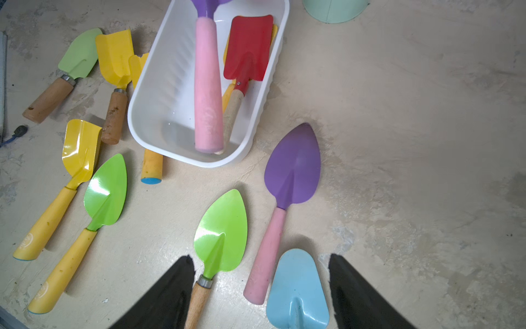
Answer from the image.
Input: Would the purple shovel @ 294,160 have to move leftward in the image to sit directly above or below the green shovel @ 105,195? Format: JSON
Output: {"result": "yes"}
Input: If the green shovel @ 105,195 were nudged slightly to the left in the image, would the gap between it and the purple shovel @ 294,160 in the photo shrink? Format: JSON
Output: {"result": "no"}
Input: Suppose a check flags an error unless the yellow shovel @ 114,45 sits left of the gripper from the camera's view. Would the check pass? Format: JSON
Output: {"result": "yes"}
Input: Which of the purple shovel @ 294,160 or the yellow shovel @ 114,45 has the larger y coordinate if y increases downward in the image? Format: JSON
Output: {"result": "the purple shovel"}
